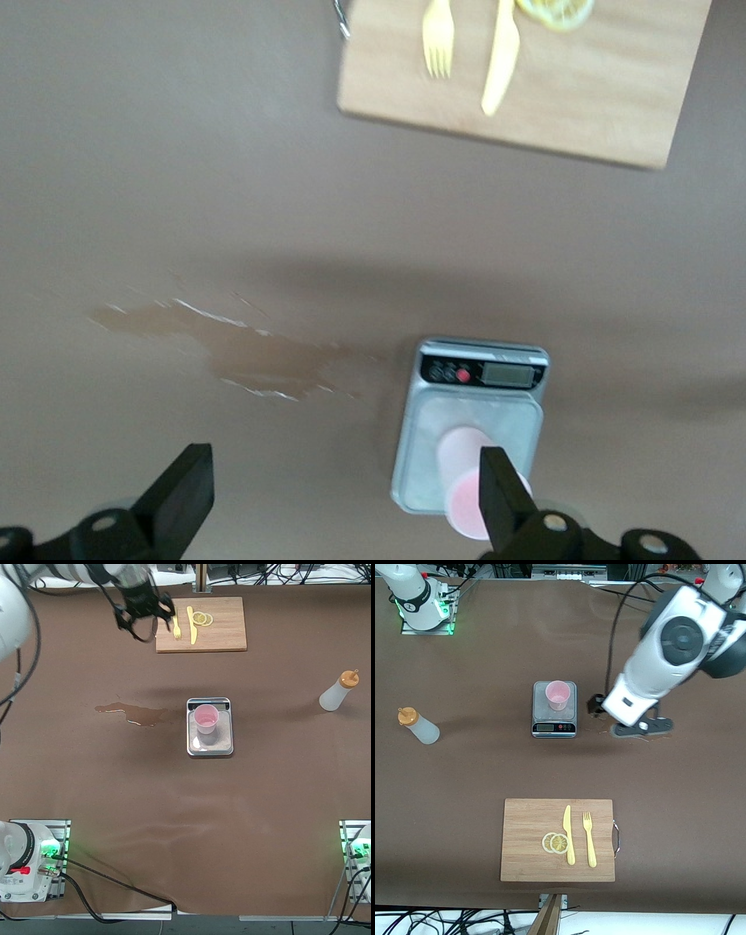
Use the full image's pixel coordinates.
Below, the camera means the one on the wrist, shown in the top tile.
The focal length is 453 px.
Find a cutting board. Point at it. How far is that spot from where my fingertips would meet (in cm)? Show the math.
Where the fingertips would meet: pixel (348, 455), depth ≈ 16.4 cm
Cutting board: pixel (524, 82), depth ≈ 41.2 cm
Forward = object depth − fingertip depth = 41.2 − 16.4 = 24.8 cm
Right of the fingertips ≈ 14.7 cm
Down from the fingertips ≈ -24.8 cm
Straight-line distance = √(forward² + right² + down²) = √(24.8² + 14.7² + (-24.8)²) = 38.0 cm
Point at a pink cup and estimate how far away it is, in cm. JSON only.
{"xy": [463, 488], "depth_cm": 39.6}
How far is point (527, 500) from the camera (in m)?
0.114
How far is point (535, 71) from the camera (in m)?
0.410
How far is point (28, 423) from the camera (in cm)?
44.8
